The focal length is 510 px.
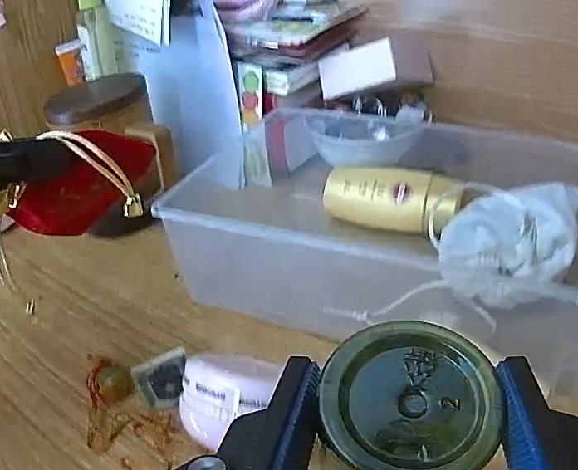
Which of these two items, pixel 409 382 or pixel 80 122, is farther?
pixel 80 122

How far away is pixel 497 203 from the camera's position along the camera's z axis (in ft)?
0.979

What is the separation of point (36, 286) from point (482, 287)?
1.098ft

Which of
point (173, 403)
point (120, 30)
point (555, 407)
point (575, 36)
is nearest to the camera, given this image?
point (555, 407)

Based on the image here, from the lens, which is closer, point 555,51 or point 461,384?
point 461,384

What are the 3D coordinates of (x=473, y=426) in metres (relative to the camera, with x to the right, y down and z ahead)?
(0.036, 0.039, 0.093)

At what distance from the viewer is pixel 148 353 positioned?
0.308 m

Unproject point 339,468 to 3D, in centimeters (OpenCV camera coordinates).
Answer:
(0.9, 4.8, 9.8)

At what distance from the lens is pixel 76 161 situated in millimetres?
230

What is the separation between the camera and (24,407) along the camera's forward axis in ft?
0.915

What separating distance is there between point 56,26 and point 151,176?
0.240 m

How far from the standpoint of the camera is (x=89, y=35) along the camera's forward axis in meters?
0.431

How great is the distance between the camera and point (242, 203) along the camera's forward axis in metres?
0.390

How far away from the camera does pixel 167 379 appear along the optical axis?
0.874 ft

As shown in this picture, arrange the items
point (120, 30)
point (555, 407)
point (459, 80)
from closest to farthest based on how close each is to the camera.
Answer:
1. point (555, 407)
2. point (459, 80)
3. point (120, 30)

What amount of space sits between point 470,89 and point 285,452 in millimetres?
407

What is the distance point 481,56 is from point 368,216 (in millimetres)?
177

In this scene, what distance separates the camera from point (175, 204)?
317 mm

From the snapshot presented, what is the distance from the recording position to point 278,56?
1.310ft

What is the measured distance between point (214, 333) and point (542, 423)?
0.254 meters

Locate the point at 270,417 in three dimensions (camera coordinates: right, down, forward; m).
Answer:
(-0.004, 0.034, 0.092)

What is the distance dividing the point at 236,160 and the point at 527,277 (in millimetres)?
217

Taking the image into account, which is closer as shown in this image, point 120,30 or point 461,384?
point 461,384
